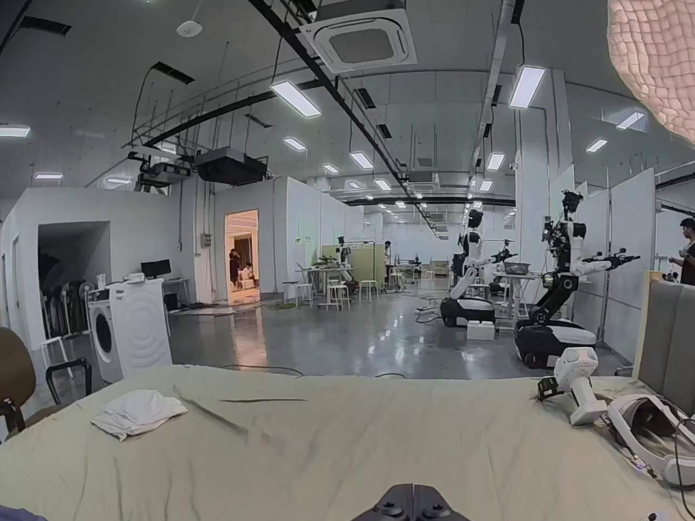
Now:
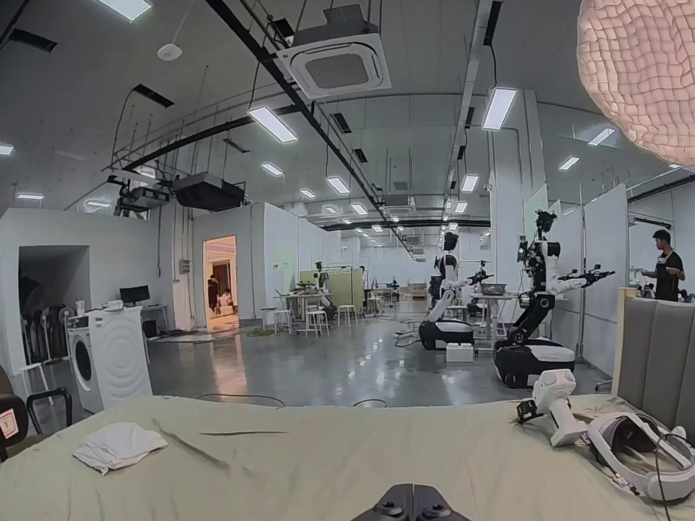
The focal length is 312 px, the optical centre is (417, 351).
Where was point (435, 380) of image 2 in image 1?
[455, 357]
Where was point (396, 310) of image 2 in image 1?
[418, 287]
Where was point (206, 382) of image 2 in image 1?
[226, 354]
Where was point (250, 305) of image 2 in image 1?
[271, 279]
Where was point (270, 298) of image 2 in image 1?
[292, 272]
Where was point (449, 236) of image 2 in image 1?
[473, 214]
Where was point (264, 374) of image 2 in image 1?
[284, 346]
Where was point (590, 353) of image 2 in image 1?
[612, 338]
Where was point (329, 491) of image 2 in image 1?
[347, 458]
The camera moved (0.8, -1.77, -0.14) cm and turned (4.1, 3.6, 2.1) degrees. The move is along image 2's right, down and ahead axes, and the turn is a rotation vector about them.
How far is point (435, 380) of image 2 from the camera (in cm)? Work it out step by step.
Match in image 1: (455, 357)
Lens distortion: small
Corrected for the turn = (455, 357) rotated by (-4.1, -3.6, -2.1) degrees = (436, 378)
Shift in y = 378 - 380 = -2 px, too small to triangulate
Depth by eye ~ 286.8 cm
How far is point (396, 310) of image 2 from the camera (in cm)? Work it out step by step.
Match in image 1: (418, 287)
Lens distortion: small
Corrected for the turn = (418, 287) rotated by (-4.1, -3.6, -2.1) degrees = (397, 310)
Shift in x = 397 - 396 = 1 px, too small to triangulate
Depth by eye ~ 685.7 cm
